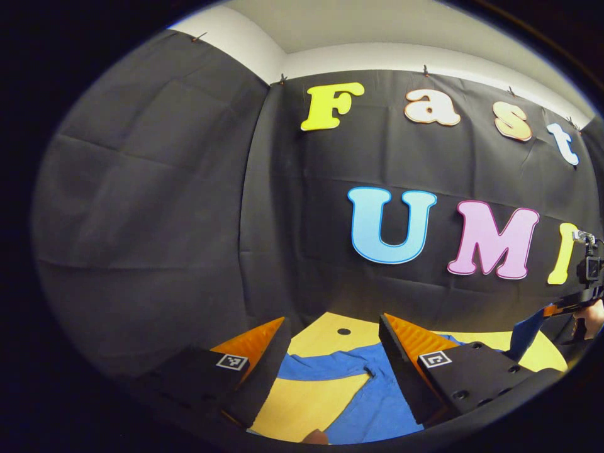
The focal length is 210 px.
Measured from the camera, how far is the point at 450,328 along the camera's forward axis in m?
0.567

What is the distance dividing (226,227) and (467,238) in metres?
0.906

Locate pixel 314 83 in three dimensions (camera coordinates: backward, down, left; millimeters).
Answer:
(-718, -757, -25)

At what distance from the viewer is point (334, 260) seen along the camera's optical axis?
78.2 cm

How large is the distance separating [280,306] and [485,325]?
0.968m

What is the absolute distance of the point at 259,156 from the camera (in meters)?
0.796

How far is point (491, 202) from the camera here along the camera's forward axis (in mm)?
463

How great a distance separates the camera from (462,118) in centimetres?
46.6

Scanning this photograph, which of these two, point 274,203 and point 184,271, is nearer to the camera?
point 184,271

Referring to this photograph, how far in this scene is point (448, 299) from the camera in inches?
22.57

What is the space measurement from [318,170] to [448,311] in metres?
0.832

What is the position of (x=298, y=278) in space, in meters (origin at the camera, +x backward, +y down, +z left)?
(-0.876, 0.263, 0.020)

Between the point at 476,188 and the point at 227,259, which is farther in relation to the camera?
the point at 227,259

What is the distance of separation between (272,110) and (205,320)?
1074 millimetres

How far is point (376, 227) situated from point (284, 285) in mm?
506

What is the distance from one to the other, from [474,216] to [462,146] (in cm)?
29.0

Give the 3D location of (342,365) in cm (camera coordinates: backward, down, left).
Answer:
(-46.3, 47.9, -10.3)

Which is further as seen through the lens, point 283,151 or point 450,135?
point 283,151

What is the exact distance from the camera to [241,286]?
2.756 feet

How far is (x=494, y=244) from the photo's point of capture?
465 millimetres

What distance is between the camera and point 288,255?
0.873m
